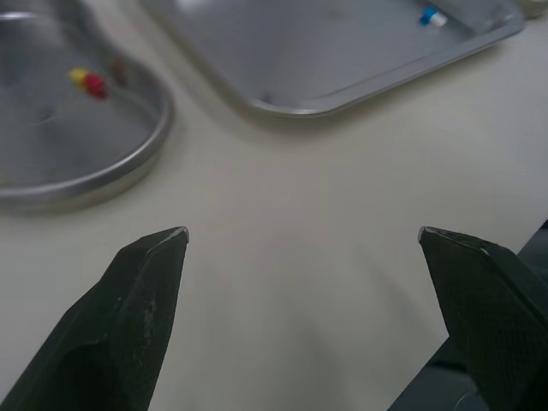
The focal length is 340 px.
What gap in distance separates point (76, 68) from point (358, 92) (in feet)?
0.554

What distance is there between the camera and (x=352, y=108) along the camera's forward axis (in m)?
0.221

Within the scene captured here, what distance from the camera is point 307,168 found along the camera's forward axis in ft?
0.610

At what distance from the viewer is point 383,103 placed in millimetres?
230

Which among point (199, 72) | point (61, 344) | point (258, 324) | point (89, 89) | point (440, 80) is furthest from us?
point (440, 80)

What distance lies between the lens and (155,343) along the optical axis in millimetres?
72

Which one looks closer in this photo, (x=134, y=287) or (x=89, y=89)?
(x=134, y=287)

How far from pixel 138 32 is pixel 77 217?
150 millimetres

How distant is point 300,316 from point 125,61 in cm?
16.2

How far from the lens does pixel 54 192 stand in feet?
0.459

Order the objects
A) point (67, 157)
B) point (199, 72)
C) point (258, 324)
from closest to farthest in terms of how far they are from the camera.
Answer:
point (258, 324)
point (67, 157)
point (199, 72)

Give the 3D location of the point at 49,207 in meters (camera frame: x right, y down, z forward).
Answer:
(-0.099, 0.000, 0.145)

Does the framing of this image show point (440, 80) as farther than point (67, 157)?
Yes

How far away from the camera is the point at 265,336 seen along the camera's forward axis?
13.1 centimetres

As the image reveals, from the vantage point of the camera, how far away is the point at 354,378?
0.131 m

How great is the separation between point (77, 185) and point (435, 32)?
316 millimetres

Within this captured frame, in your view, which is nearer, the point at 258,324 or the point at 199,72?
the point at 258,324

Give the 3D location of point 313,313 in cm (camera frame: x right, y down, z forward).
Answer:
(1.6, 4.5, 14.2)

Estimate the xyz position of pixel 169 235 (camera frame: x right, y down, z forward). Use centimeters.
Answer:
(-2.8, 0.7, 8.8)

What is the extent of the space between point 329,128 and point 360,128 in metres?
0.022

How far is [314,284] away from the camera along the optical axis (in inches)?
5.89

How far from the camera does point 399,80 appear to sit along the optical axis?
0.721ft
